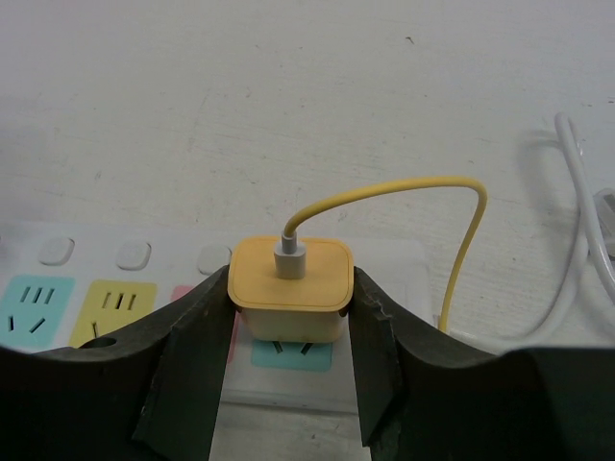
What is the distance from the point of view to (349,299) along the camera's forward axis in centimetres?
12.2

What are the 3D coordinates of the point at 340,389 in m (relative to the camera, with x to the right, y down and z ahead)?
(0.014, 0.064, 0.157)

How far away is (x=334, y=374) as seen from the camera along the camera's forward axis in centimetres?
15.7

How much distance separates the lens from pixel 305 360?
0.159 meters

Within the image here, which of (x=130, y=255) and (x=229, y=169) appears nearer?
(x=130, y=255)

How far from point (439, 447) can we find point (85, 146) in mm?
277

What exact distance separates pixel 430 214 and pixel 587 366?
7.48 inches

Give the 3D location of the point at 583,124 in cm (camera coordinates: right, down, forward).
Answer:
(17.9, -7.3, 24.2)

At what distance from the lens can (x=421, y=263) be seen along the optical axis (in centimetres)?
20.1

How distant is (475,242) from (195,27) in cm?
27.7

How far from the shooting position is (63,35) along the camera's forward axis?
0.315 m

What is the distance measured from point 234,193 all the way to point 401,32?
191 millimetres

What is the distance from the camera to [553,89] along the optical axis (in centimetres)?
25.7

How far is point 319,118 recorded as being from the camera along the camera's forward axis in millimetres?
255

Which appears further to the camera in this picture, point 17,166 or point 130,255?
point 17,166

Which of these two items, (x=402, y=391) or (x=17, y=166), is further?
(x=17, y=166)

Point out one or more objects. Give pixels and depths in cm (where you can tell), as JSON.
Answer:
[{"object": "yellow cable", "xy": [411, 185]}, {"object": "teal socket", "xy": [288, 353], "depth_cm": 16.0}, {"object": "yellow plug", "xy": [289, 288], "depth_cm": 12.2}, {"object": "white cable", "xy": [579, 240]}]

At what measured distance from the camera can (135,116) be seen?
0.265m
